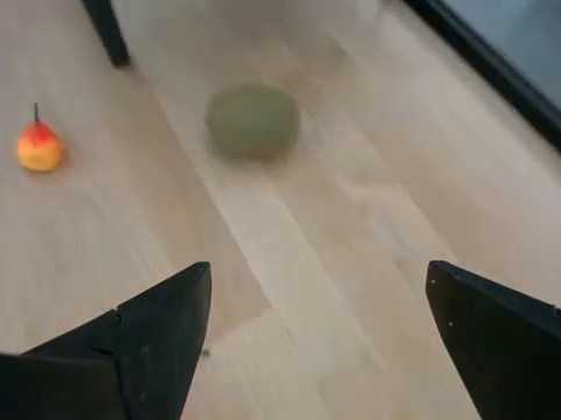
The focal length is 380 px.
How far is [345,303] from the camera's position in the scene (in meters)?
0.255

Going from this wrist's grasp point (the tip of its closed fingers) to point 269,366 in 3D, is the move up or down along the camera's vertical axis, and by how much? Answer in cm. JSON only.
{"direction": "down", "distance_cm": 7.8}

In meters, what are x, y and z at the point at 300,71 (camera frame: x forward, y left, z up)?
(0.354, -0.019, 0.130)

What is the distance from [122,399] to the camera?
60 mm

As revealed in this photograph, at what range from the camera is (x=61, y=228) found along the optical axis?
25.9cm

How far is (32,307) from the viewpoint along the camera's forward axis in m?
0.233

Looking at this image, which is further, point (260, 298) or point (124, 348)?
point (260, 298)

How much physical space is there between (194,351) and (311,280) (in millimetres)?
174

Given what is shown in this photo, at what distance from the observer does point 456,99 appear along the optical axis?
1.176ft

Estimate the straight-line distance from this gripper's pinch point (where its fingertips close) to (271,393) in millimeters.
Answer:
148

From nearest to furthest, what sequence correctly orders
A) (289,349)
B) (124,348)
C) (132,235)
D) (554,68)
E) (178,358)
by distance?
1. (124,348)
2. (178,358)
3. (289,349)
4. (132,235)
5. (554,68)

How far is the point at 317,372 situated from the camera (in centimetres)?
23.3

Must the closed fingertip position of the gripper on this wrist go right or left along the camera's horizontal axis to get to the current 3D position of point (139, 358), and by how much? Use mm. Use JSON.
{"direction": "left", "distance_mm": 35}

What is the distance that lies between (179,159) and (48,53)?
165 mm

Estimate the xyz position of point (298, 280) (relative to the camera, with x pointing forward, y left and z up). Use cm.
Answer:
(25.9, -1.2, -4.9)

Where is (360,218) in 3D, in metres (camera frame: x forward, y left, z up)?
(0.287, -0.061, -0.007)

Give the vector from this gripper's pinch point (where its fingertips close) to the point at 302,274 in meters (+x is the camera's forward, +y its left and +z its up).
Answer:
(0.152, -0.004, -0.026)

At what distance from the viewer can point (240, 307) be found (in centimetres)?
24.6

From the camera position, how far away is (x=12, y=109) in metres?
0.300

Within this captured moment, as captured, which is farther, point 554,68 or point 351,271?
point 554,68

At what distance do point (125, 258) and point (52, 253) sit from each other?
0.048m

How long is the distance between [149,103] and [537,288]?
0.337 metres

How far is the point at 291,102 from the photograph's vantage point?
28.4 cm

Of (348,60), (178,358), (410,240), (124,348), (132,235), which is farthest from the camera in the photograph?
(348,60)

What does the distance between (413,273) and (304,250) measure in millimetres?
80

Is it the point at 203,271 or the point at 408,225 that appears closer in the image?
the point at 203,271
